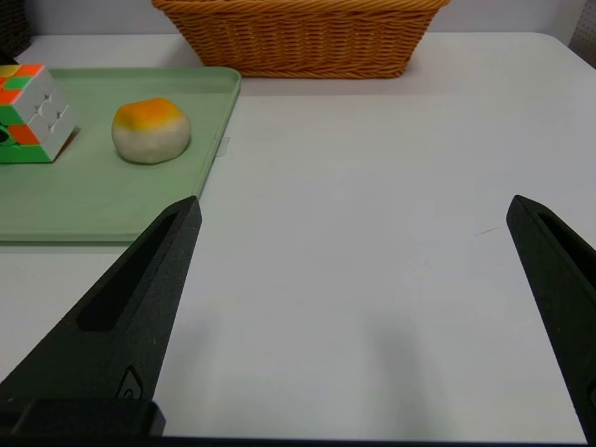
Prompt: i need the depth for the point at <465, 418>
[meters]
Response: It's about 0.177 metres away.

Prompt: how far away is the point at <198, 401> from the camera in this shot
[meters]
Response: Around 0.190 metres.

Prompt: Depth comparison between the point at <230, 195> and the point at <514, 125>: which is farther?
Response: The point at <514, 125> is the farther one.

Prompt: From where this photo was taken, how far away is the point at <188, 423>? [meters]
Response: I'd say 0.183 metres.

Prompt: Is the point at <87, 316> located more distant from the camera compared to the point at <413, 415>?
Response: nope

